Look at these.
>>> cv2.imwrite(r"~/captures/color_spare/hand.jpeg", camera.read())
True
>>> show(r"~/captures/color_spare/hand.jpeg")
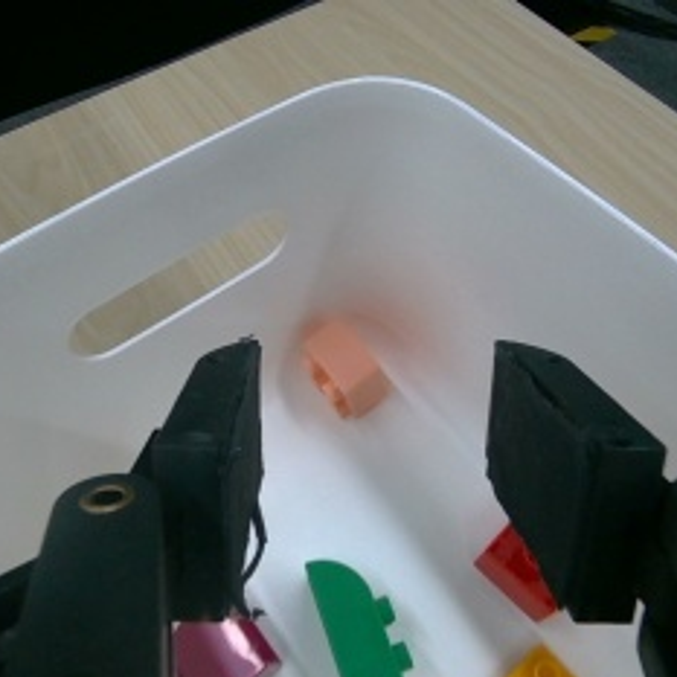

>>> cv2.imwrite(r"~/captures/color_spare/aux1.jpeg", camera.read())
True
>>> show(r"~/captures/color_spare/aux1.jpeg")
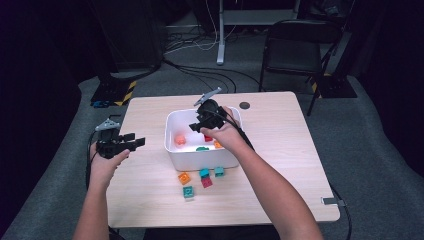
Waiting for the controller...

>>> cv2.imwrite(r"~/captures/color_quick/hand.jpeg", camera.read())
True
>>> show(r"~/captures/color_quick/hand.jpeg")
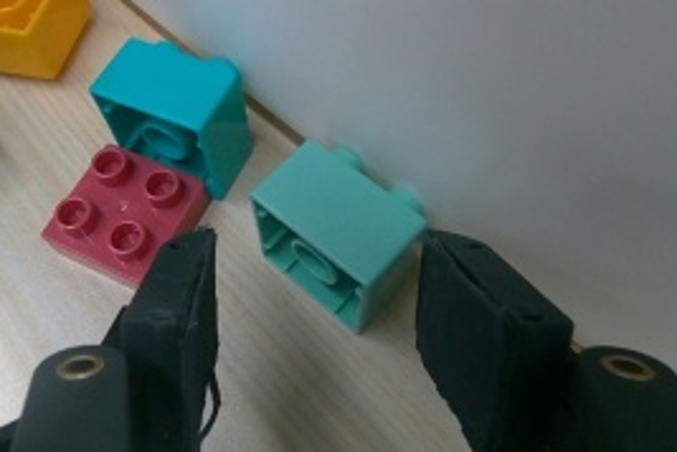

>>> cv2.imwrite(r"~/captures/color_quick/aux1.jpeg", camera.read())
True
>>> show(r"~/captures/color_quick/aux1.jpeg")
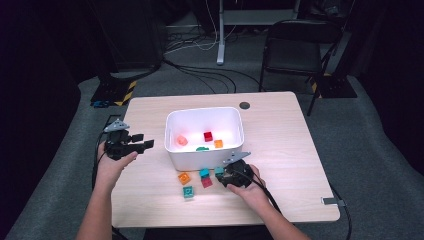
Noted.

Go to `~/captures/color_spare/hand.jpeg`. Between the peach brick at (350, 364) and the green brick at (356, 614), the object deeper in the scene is the peach brick.
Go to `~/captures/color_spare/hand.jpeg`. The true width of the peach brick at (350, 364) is 3 centimetres.
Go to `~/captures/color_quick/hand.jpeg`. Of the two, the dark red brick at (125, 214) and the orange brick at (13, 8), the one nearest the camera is the dark red brick.
